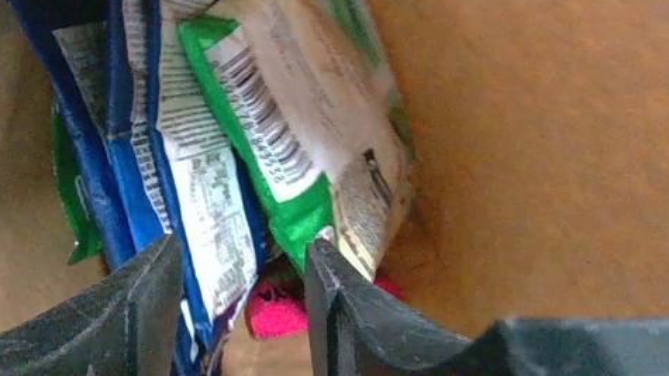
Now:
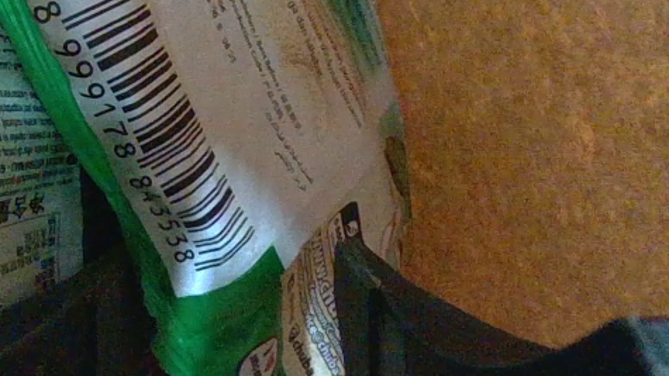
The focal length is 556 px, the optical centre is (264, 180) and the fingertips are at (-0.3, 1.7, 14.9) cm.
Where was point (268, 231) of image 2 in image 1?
[320, 163]
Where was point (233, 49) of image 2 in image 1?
[292, 69]
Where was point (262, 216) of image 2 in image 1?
[316, 155]
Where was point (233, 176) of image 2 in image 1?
[299, 135]
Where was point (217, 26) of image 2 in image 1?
[283, 57]
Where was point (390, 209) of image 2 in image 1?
[395, 152]
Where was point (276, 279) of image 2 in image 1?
[327, 189]
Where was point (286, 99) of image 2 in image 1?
[323, 91]
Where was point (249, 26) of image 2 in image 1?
[300, 54]
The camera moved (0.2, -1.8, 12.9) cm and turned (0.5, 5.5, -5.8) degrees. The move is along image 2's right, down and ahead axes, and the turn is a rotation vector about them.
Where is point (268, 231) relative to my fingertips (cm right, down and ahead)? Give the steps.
Same point in image 1: (320, 163)
Lens distortion: small
With the camera's turn undone = (320, 163) rotated by (-0.5, -5.5, 5.8) degrees = (268, 171)
Shift in y = 171 - 231 = -60 px
Pixels from centre = 171 - 180 = -9 px
Depth = (focal length * move down - pixels from centre * move ahead) / shift = (556 * (-1.8) - (-9) * 12.9) / (-60) = (-1000.8 - (-116.1)) / (-60) = -884.7 / (-60) = 14.7 cm
Right of the camera = (x - centre x) * depth / focal length = (268 - 264) * 14.7 / 556 = 0.1 cm
Down from the camera = (y - centre y) * depth / focal length = (231 - 180) * 14.7 / 556 = 1.3 cm
Offset = (right, down, depth) - fingertips = (0.1, 1.3, 14.7) - (-0.3, 1.7, 14.9) = (0.4, -0.4, -0.2) cm
Between the fingers? yes
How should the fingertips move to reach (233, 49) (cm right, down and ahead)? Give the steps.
Same point in image 1: (292, 69)
Lens distortion: small
With the camera's turn undone = (292, 69) rotated by (-0.5, -5.5, 5.8) degrees = (249, 75)
Shift in y = 75 - 49 = 26 px
Pixels from centre = 75 - 180 = -105 px
Depth = (focal length * move down - pixels from centre * move ahead) / shift = (556 * (-1.8) - (-105) * 12.9) / 26 = (-1000.8 - (-1354.5)) / 26 = 353.7 / 26 = 13.6 cm
Right of the camera = (x - centre x) * depth / focal length = (233 - 264) * 13.6 / 556 = -0.8 cm
Down from the camera = (y - centre y) * depth / focal length = (49 - 180) * 13.6 / 556 = -3.2 cm
Offset = (right, down, depth) - fingertips = (-0.8, -3.2, 13.6) - (-0.3, 1.7, 14.9) = (-0.5, -4.9, -1.3) cm
Between the fingers? no
